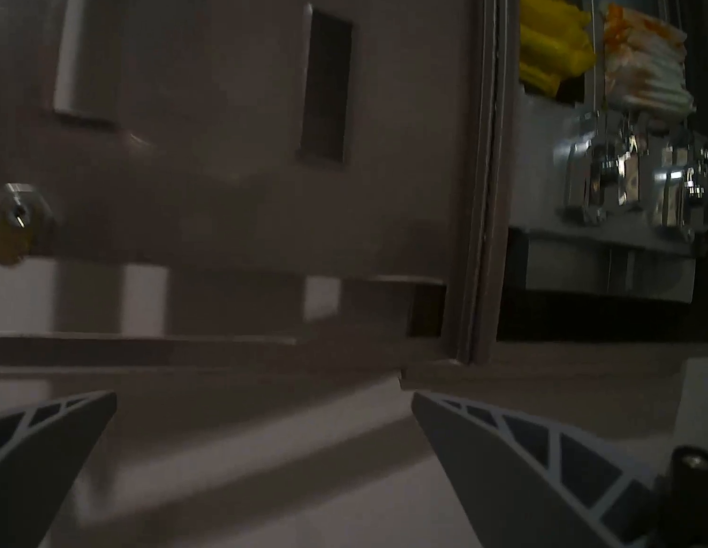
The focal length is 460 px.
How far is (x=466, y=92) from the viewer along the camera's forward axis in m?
0.312

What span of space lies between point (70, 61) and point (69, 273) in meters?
0.097

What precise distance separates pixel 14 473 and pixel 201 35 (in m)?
0.211

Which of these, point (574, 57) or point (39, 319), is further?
point (574, 57)

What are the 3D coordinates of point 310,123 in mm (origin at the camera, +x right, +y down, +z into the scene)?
(-22, -82, 248)

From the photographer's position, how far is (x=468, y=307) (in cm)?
31.6

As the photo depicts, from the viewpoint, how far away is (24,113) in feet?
0.554

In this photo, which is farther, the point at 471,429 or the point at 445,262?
the point at 445,262

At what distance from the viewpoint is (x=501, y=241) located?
313 millimetres

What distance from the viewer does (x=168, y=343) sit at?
216mm

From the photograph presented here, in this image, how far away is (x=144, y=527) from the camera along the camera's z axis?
0.921 ft

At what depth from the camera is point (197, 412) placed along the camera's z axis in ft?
0.957

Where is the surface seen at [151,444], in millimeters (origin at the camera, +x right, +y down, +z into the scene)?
(-130, 114, 280)

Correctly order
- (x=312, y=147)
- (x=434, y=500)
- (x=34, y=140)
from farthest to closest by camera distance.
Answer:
(x=434, y=500) > (x=312, y=147) > (x=34, y=140)

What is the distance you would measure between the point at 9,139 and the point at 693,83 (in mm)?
573

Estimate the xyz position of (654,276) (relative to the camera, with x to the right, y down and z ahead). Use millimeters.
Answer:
(264, 2, 409)

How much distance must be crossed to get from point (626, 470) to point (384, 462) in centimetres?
30.2

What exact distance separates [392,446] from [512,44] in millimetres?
297

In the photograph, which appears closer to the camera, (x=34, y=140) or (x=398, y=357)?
(x=34, y=140)

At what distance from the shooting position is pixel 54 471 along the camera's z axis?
0.078 metres

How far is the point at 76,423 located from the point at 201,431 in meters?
0.224

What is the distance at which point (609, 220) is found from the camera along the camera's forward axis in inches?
14.79

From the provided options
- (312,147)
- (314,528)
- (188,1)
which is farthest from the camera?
(314,528)
